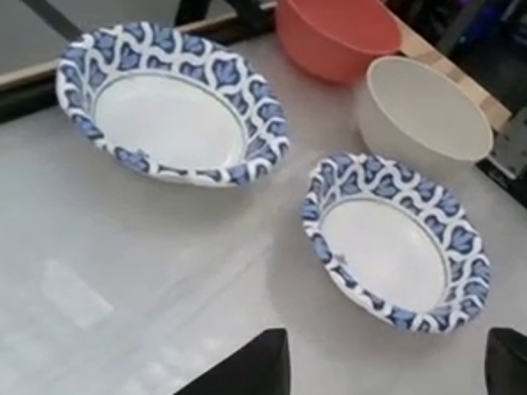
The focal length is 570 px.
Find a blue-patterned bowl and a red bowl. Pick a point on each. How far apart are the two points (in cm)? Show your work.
Blue-patterned bowl: at (160, 67), depth ≈ 50.9 cm
Red bowl: at (343, 7), depth ≈ 66.6 cm
Offset in the image plane ≈ 20.7 cm
Depth offset = 66.6 - 50.9 = 15.7 cm
Straight-line distance = √(offset in the image plane² + depth offset²) = √(20.7² + 15.7²) = 26.0 cm
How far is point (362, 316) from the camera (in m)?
0.468
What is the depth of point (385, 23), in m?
0.660
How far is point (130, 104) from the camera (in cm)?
48.3
